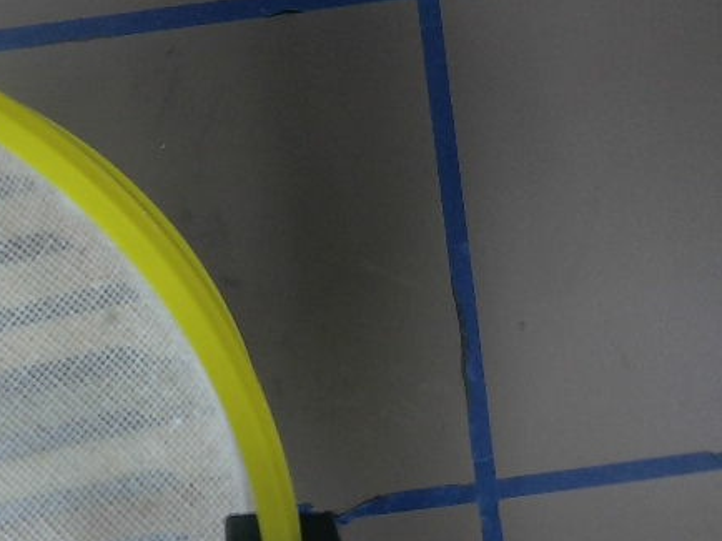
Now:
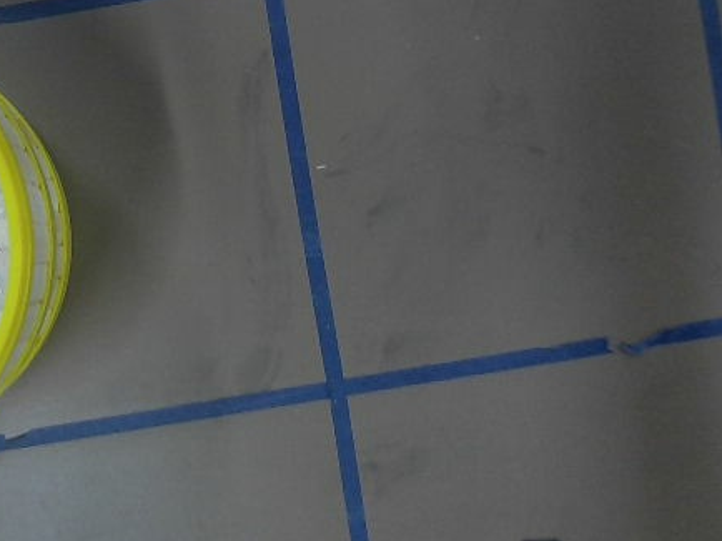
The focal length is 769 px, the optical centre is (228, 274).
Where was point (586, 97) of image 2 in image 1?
[292, 222]
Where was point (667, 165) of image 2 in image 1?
[386, 306]
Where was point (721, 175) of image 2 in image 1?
[449, 319]
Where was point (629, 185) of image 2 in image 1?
[340, 327]
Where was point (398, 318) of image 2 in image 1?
hidden
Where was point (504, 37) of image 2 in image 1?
[197, 146]
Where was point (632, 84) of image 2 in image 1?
[348, 208]
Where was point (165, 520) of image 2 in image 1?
out of view
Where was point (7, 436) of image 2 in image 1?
out of view
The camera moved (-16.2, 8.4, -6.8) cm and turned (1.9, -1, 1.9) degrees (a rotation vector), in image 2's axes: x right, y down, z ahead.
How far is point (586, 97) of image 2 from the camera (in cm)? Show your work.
Match in image 1: (292, 222)
Lens distortion: small
With the camera's turn undone = (292, 222) rotated by (-1.9, 1, -1.9) degrees = (304, 245)
Disparity in x = 304 − 586 = -282 px
Pixels from centre = 304 − 228 = 76 px
Depth = (focal length × move right − pixels from centre × move ahead) ÷ disparity = (769 × (-16.2) − 76 × (-6.8)) ÷ (-282) = (-12457.8 − (-516.8)) ÷ (-282) = -11941 ÷ (-282) = 42.3 cm
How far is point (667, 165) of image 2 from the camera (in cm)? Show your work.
Match in image 1: (386, 306)
Lens distortion: small
With the camera's turn undone = (386, 306) rotated by (-1.9, 1, -1.9) degrees = (402, 326)
Disparity in x = 402 − 667 = -265 px
Pixels from centre = 402 − 228 = 174 px
Depth = (focal length × move right − pixels from centre × move ahead) ÷ disparity = (769 × (-16.2) − 174 × (-6.8)) ÷ (-265) = (-12457.8 − (-1183.2)) ÷ (-265) = -11274.6 ÷ (-265) = 42.5 cm
